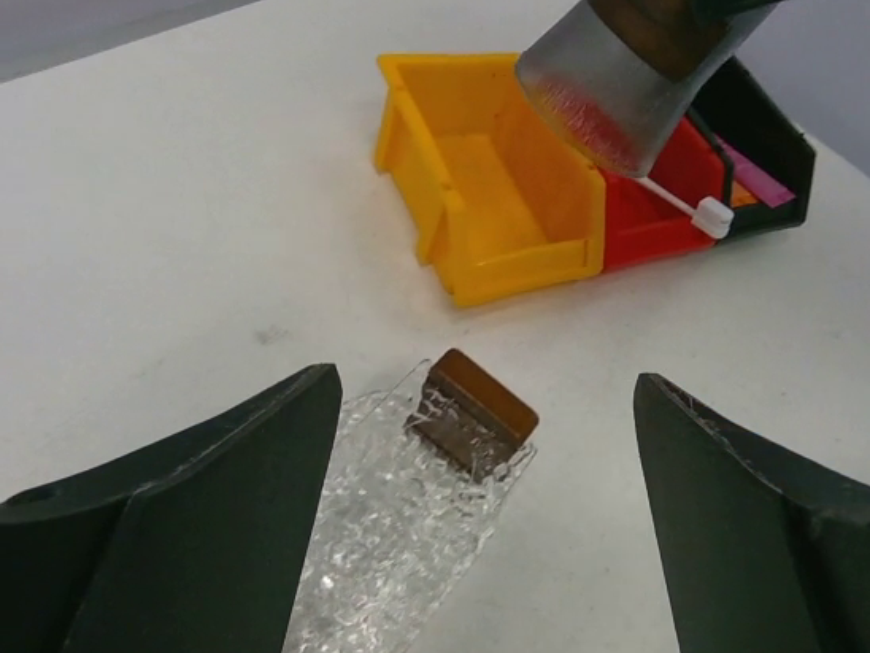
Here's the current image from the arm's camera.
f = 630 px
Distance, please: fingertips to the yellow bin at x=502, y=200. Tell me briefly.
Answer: My estimate: 14.5 inches.
